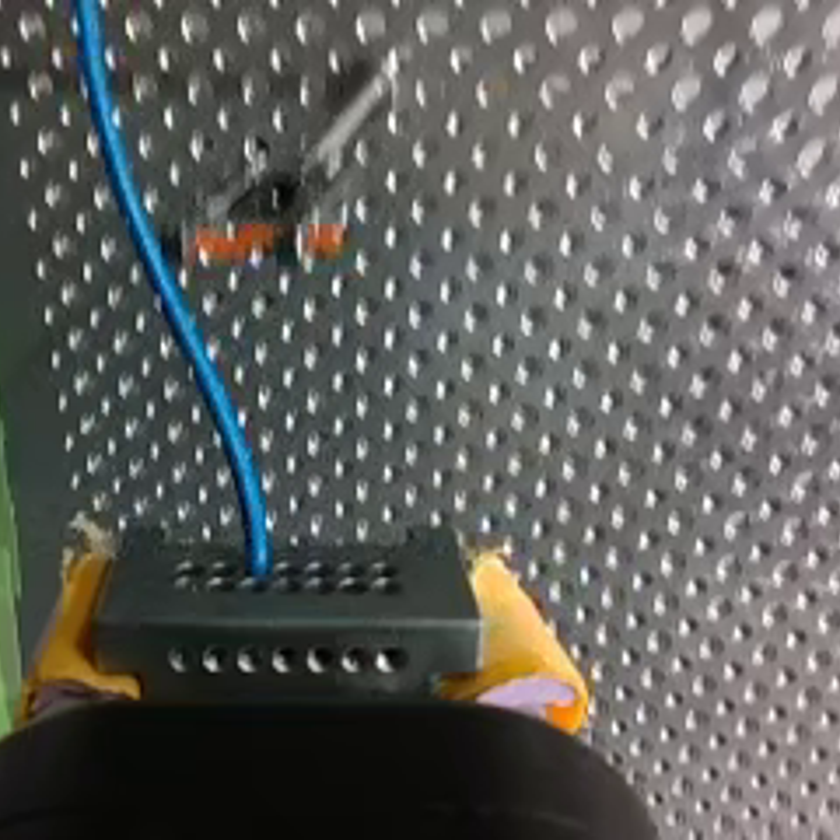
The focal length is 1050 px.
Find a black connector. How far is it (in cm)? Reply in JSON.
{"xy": [285, 596], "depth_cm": 12.2}
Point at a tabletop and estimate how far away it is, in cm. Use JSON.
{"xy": [663, 351], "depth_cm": 37.3}
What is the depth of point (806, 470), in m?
0.382
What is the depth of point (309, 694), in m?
0.120
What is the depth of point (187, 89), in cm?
36.9
